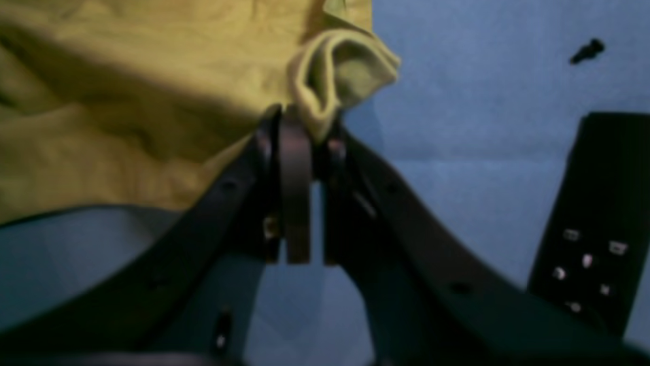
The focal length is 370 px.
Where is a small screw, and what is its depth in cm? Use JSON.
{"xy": [595, 47], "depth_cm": 21.6}
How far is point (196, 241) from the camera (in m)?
0.067
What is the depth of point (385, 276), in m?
0.073
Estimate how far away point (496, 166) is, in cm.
21.2
